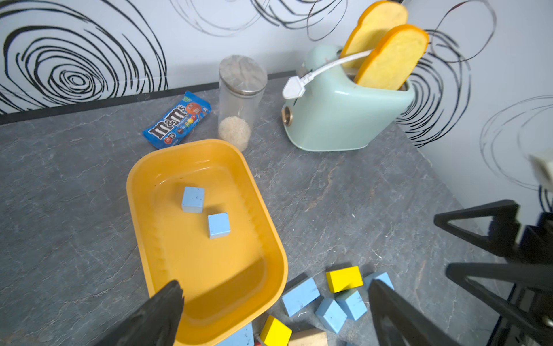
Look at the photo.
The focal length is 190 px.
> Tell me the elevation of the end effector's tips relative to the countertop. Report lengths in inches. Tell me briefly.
The tips are 9.4 inches up.
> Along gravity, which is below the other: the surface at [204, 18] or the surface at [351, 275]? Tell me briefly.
It's the surface at [351, 275].
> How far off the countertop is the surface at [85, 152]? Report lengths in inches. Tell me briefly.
It's 0.0 inches up.
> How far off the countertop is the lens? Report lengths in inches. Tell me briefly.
It's 13.4 inches up.
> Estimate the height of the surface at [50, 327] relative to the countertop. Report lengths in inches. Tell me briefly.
Its height is 0.0 inches.
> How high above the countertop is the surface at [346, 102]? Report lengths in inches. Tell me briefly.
It's 5.9 inches up.
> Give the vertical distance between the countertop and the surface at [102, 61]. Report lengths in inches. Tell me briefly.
Its height is 1.7 inches.
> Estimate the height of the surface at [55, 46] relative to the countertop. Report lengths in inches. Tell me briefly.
Its height is 2.8 inches.
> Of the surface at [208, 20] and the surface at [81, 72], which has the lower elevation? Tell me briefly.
It's the surface at [81, 72].
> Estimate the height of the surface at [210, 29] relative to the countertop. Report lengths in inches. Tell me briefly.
Its height is 3.6 inches.
